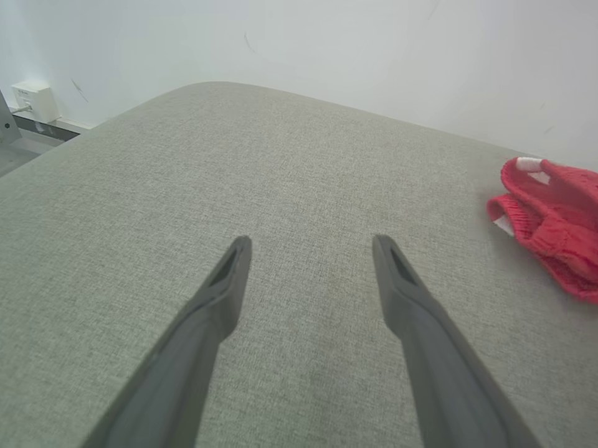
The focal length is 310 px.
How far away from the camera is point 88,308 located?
0.166 meters

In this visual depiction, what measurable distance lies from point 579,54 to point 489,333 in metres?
0.544

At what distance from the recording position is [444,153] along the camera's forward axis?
326 millimetres

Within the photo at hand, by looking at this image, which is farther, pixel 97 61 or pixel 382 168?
pixel 97 61

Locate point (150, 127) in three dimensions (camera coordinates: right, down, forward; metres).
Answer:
(-0.150, -0.097, 0.313)

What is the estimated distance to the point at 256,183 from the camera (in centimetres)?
24.8

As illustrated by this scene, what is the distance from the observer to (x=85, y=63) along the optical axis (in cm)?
72.6

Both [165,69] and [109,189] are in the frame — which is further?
[165,69]

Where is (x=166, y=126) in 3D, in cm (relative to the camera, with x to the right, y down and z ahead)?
(-13.5, -10.0, 31.7)

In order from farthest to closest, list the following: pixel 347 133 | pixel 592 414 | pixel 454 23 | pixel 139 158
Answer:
pixel 454 23
pixel 347 133
pixel 139 158
pixel 592 414

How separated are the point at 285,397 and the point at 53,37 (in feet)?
3.148

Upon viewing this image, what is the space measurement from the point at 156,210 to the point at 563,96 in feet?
2.105

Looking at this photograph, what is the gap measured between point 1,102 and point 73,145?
2.265 ft

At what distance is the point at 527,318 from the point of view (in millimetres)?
176

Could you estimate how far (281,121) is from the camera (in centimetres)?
34.5

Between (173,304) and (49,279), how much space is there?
77mm

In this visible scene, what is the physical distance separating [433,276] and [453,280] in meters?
0.013

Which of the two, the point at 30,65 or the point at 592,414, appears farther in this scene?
the point at 30,65

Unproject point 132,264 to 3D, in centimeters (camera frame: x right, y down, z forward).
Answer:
(-10.2, 2.5, 18.7)

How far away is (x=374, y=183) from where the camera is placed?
261 mm

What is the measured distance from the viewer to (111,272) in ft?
0.596

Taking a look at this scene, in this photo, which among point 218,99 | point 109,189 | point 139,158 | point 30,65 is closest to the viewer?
point 109,189

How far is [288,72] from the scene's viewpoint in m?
0.602
